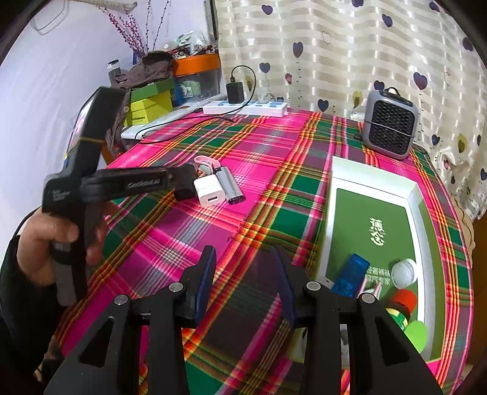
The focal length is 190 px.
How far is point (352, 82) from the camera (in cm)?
46.8
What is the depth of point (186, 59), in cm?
55.7
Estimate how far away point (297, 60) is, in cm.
49.7
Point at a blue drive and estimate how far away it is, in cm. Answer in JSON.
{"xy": [347, 284], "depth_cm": 13.1}
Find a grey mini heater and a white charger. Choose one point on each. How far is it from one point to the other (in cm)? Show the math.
Grey mini heater: at (391, 117), depth ≈ 24.4 cm
White charger: at (210, 192), depth ≈ 22.8 cm
Gap across the image ≈ 36.1 cm
Depth gap = 24.4 - 22.8 = 1.6 cm
Total distance = √(gap across the image² + depth gap²) = √(36.1² + 1.6²) = 36.1 cm
